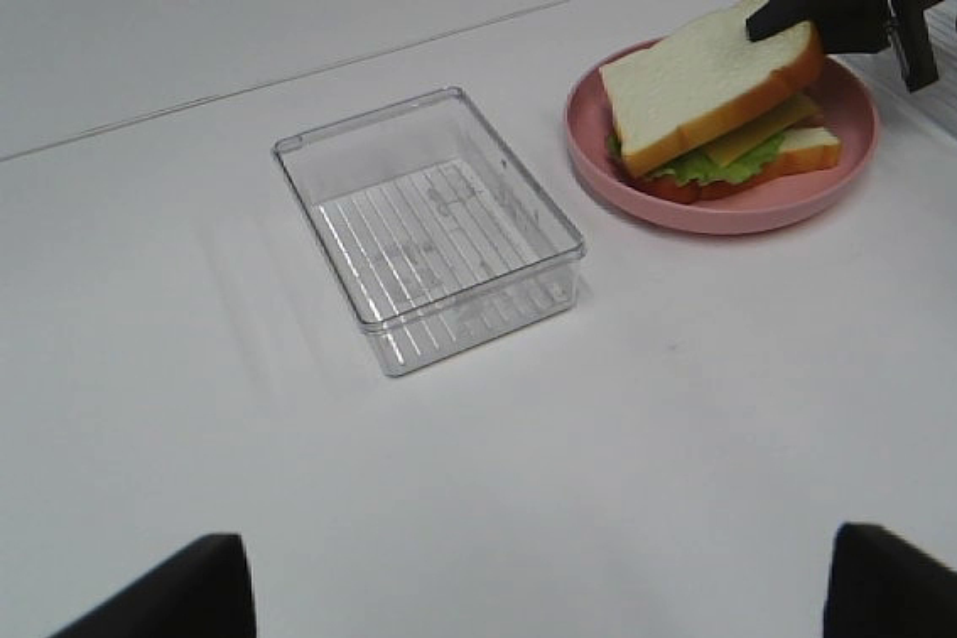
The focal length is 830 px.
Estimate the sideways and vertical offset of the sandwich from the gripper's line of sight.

right: 4.5 in, then up: 1.4 in

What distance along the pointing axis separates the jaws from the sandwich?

approximately 17.0 in

